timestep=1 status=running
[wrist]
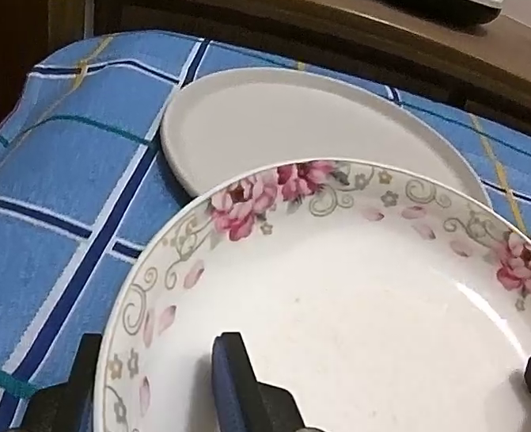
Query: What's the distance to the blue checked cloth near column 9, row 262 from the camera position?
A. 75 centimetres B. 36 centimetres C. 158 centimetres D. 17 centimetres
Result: D. 17 centimetres
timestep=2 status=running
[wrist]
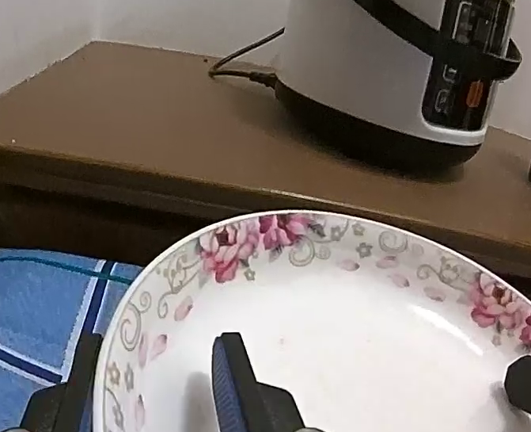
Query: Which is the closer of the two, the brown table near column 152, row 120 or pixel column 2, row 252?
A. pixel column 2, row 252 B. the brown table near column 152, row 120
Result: A. pixel column 2, row 252
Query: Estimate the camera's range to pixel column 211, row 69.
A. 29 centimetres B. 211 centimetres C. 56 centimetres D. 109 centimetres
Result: C. 56 centimetres
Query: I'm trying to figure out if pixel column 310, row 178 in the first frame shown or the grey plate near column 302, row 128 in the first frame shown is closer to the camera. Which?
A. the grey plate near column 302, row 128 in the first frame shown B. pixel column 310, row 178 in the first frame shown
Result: B. pixel column 310, row 178 in the first frame shown
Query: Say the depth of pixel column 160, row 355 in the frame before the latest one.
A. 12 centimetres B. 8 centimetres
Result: A. 12 centimetres
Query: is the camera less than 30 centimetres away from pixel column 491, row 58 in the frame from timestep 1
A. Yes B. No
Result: B. No
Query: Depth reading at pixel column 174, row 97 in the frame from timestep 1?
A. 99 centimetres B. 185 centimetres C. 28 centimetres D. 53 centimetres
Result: C. 28 centimetres
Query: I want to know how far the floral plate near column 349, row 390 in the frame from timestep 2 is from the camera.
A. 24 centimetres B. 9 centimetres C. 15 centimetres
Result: C. 15 centimetres
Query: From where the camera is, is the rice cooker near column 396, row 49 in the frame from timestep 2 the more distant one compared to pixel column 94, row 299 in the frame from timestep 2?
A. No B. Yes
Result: B. Yes
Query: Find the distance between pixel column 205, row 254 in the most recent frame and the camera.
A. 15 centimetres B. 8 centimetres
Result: A. 15 centimetres
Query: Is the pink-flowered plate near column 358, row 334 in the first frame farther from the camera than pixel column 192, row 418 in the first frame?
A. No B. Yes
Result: B. Yes
